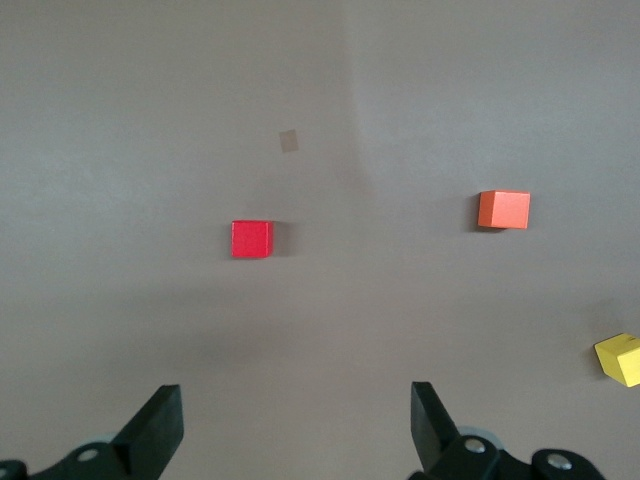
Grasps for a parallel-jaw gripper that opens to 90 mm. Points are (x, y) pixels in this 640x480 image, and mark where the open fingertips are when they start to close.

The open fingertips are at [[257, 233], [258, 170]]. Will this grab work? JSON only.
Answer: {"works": false, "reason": "finger_hits_object"}

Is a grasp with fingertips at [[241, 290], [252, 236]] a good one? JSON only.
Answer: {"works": false, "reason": "finger_hits_object"}

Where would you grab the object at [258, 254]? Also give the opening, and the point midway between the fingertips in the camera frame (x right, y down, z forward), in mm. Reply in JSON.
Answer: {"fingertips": [[230, 238], [278, 238]], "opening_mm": 69, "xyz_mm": [-97, -9, 550]}

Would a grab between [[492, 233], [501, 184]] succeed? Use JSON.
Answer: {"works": true}

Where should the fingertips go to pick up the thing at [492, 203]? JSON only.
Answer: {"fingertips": [[500, 234], [503, 185]]}

